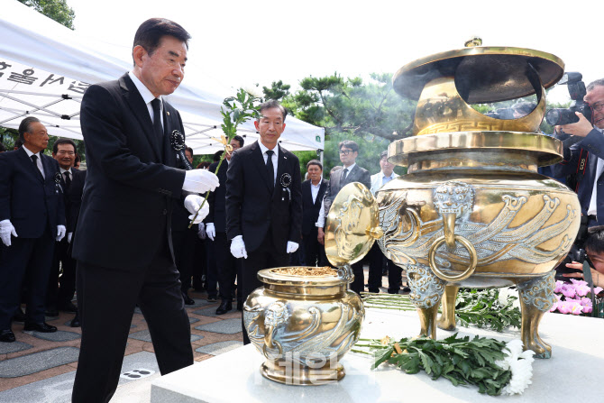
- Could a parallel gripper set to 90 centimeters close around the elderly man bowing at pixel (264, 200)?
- Yes.
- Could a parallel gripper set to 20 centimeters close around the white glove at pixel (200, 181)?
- Yes.
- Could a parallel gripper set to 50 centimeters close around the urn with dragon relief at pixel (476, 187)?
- No.
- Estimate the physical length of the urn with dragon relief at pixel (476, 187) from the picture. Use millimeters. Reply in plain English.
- The span of the urn with dragon relief at pixel (476, 187) along its longest direction is 973 millimeters.
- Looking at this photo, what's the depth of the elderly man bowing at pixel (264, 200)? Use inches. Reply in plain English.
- The elderly man bowing at pixel (264, 200) lies at roughly 138.0 inches from the camera.
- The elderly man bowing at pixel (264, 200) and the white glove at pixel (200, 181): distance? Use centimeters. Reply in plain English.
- Between the elderly man bowing at pixel (264, 200) and the white glove at pixel (200, 181), the distance is 132.7 centimeters.
